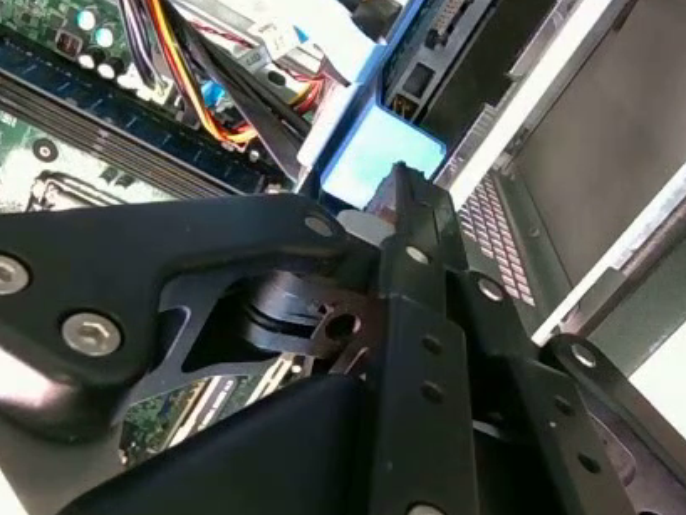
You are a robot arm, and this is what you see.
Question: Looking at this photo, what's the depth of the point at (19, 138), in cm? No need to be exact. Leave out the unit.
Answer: 32

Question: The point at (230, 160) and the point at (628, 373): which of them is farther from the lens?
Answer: point at (230, 160)

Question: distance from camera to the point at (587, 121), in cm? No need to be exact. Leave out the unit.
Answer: 26

